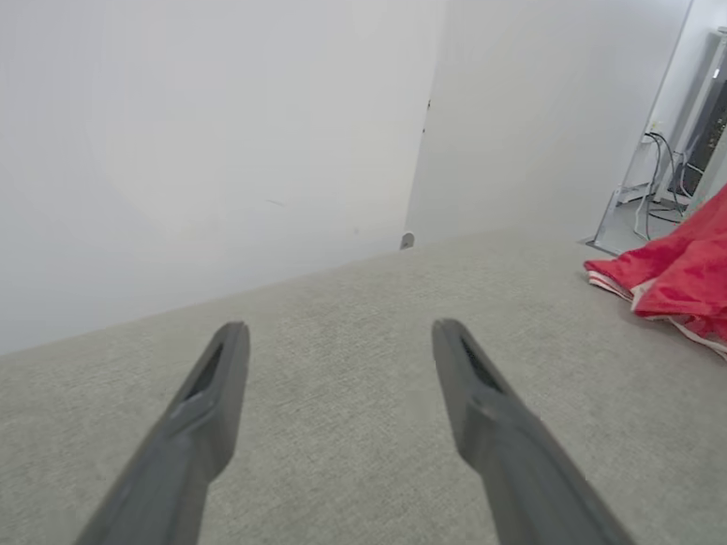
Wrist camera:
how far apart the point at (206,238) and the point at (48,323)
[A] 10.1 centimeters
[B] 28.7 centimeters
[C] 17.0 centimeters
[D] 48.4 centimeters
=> C
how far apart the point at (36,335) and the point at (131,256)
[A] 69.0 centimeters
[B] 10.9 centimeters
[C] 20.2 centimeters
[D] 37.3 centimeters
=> B
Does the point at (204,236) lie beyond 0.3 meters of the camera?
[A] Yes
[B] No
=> A
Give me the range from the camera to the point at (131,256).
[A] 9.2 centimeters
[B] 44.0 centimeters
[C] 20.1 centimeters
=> B
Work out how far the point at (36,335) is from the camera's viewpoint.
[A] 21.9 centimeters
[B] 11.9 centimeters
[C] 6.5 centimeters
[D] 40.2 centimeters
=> D
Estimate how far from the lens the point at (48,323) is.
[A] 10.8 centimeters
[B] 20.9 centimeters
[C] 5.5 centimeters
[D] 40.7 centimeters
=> D
